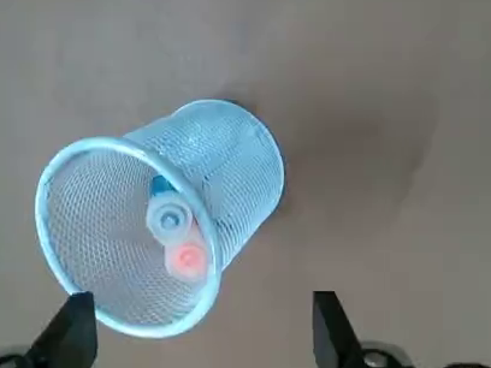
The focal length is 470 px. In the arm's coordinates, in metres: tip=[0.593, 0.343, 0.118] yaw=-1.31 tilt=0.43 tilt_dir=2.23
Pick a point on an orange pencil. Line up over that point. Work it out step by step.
Orange pencil: at (187, 259)
Where the gripper would land: (300, 182)
Error right in the image ~ -0.020 m
Error up in the image ~ -0.002 m
Image right, in the arm's axes = (cos(yaw), sin(yaw)) = (cos(-1.31), sin(-1.31)) = (0.258, -0.966)
Image up, in the arm's axes = (-sin(yaw), cos(yaw)) = (0.966, 0.258)
Move = error right * image right + error up * image up = -0.020 * (0.258, -0.966) + (-0.002) * (0.966, 0.258) = (-0.007, 0.019) m
New position = tip + move = (0.593, 0.343) + (-0.007, 0.019) = (0.586, 0.362) m
Distance to move = sqrt((-0.007)**2 + 0.019**2) = 0.02025 m
Lined up to begin with (within 0.02 m)? 0.02025 >= 0.02, so no
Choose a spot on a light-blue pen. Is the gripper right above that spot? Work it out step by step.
Light-blue pen: at (167, 215)
Where the gripper would land: (300, 182)
Error right in the image ~ -0.029 m
Error up in the image ~ 0.014 m, after correcting for the viewing angle (in raw pixels, the point is below the landing spot)
Image right, in the arm's axes = (cos(yaw), sin(yaw)) = (cos(-1.31), sin(-1.31)) = (0.258, -0.966)
Image up, in the arm's axes = (-sin(yaw), cos(yaw)) = (0.966, 0.258)
Move = error right * image right + error up * image up = -0.029 * (0.258, -0.966) + 0.014 * (0.966, 0.258) = (0.006, 0.032) m
New position = tip + move = (0.593, 0.343) + (0.006, 0.032) = (0.599, 0.375) m
Distance to move = sqrt(0.006**2 + 0.032**2) = 0.033 m
Lined up (within 0.02 m)? 0.033 >= 0.02, so no
